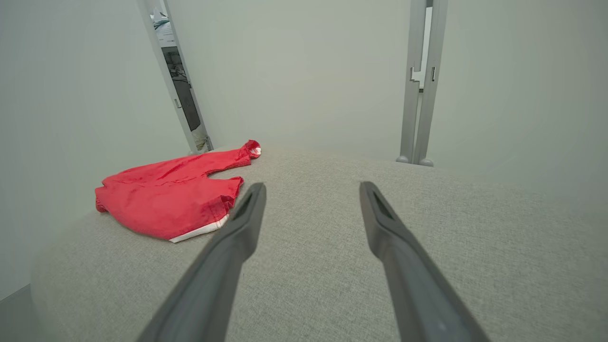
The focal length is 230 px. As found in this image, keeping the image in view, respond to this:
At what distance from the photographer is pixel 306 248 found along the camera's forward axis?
0.28m

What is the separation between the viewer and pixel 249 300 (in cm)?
23.4

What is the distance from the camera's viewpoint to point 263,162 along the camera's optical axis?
1.674ft

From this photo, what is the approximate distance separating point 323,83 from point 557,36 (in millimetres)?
575

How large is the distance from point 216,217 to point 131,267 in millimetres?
123

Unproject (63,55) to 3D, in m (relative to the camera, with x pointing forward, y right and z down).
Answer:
(0.645, -0.700, -0.336)

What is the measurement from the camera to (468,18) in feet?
1.72

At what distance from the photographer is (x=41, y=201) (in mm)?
673

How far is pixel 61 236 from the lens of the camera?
397mm

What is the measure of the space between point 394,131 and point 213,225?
0.62 m

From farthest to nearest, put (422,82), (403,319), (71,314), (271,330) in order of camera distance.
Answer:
(422,82), (71,314), (271,330), (403,319)

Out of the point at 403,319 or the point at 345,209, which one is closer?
the point at 403,319

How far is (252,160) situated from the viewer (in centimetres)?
53.0

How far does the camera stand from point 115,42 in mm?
738

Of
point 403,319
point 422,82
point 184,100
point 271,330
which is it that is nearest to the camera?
point 403,319

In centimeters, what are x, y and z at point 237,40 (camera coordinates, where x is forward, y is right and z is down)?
(90.0, -25.6, -50.5)

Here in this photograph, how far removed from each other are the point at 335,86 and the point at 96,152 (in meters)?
0.83

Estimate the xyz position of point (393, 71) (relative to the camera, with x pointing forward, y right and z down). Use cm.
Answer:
(66.2, 25.6, -28.2)

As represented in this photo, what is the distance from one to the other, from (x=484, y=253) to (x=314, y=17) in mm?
744

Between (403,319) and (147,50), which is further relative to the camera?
(147,50)

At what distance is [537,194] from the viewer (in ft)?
1.04

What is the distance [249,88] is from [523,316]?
1.01 metres

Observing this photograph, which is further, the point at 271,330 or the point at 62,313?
the point at 62,313
